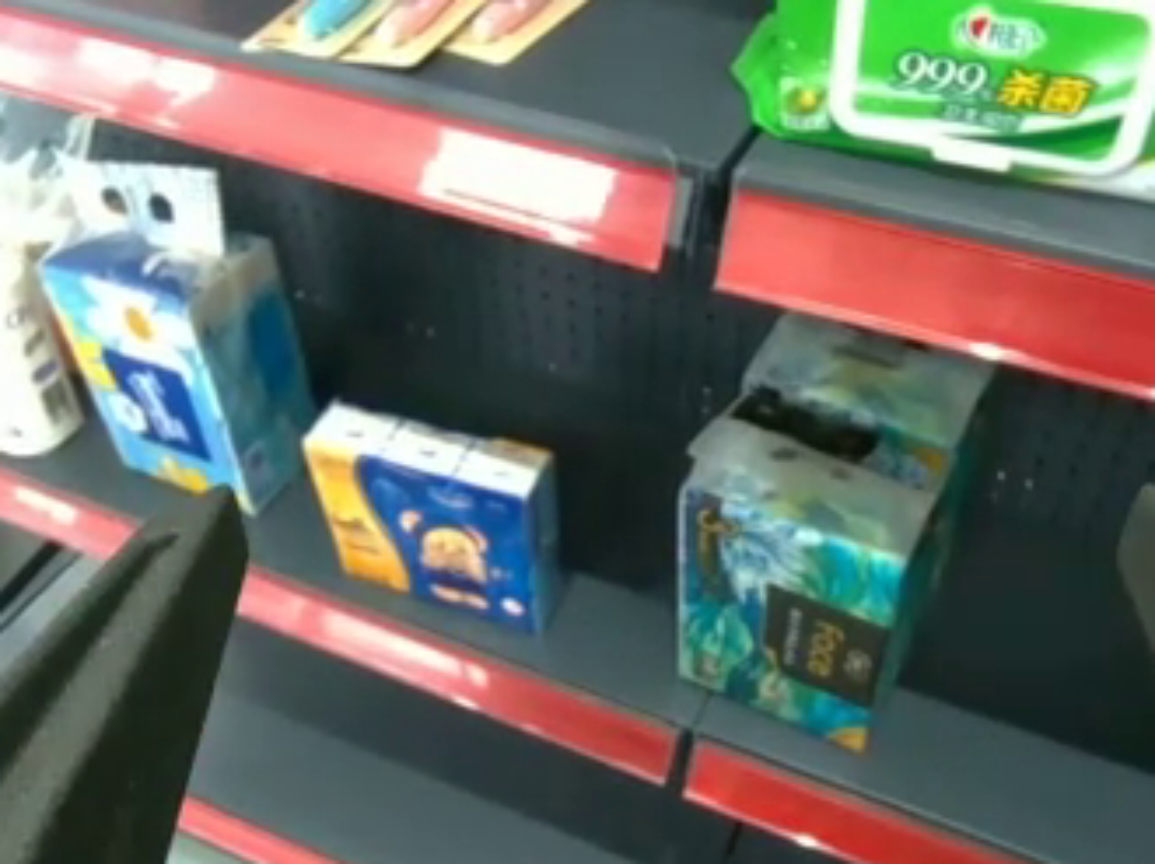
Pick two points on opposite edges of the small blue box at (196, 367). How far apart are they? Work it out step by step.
Physical size: about 15.2 cm
Edges: (95, 396), (294, 341)
Size in pixels = sqrt((294 - 95)^2 + (396 - 341)^2) = 206 px
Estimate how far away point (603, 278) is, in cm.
86.5
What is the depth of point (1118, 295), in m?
0.402
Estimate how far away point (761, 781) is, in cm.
71.7
